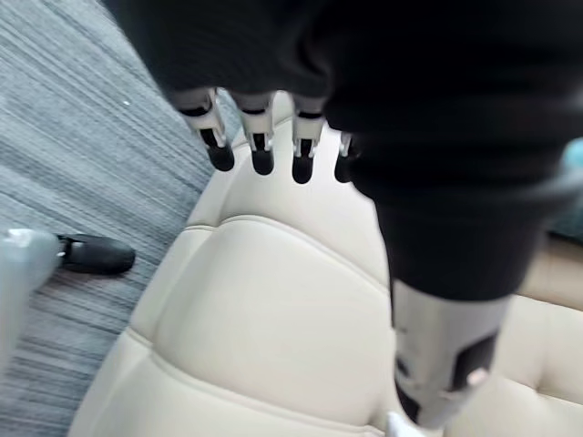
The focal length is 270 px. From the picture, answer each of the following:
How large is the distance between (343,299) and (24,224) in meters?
0.520

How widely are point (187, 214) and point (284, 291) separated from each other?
402 millimetres

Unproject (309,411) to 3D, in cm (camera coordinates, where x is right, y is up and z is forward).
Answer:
(1.1, -18.9, 28.3)

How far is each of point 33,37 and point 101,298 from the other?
46.7cm

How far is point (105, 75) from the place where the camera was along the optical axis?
52.4 cm

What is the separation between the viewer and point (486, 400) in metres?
0.543

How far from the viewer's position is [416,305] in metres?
0.067

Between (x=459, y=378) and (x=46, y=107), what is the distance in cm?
66.6

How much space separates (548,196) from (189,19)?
0.076 m

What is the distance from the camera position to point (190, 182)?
0.612m

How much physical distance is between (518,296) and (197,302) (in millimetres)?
677

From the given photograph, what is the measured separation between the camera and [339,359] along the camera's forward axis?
31.5cm

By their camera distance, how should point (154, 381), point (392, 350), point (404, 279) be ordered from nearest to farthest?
point (404, 279) < point (154, 381) < point (392, 350)

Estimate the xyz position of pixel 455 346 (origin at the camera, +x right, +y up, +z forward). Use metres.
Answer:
(0.039, -0.030, 0.069)

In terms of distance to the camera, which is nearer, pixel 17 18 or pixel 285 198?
pixel 285 198

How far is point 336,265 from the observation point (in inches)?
12.93

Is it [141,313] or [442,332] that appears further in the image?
[141,313]

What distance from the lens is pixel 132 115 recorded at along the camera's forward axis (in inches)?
21.64

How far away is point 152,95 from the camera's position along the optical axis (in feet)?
1.881

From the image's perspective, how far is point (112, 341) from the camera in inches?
20.22

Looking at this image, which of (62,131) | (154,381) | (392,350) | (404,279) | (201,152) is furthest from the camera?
(201,152)

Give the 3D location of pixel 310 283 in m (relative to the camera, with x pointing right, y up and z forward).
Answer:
(0.013, -0.062, 0.305)

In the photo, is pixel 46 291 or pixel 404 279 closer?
pixel 404 279
